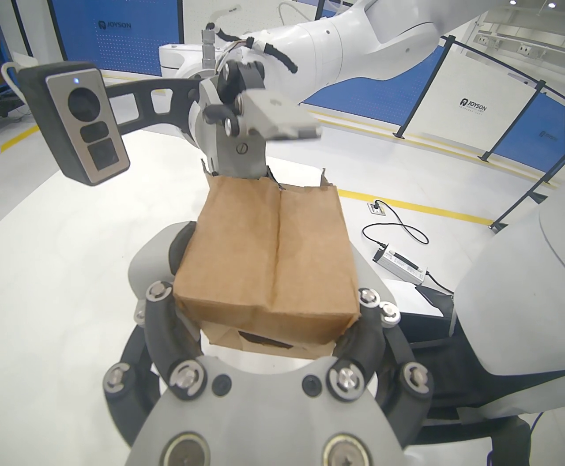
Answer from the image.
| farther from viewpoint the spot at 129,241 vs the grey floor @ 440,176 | grey floor @ 440,176 |
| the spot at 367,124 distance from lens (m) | 2.94 |
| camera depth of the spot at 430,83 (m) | 2.42 |
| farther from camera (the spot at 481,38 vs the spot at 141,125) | spot at 481,38 |
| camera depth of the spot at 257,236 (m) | 0.10 |
